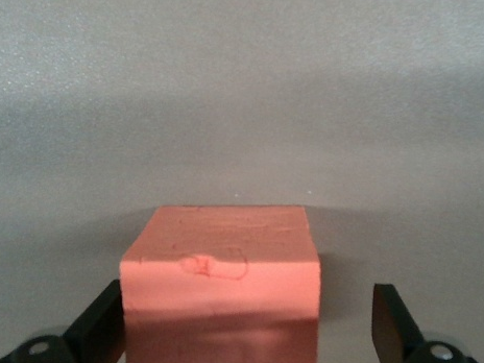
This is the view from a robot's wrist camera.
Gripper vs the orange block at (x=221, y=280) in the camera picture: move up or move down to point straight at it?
Up
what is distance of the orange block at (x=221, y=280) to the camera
11.7 cm
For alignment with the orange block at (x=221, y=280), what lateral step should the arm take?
Left: 0.6 cm
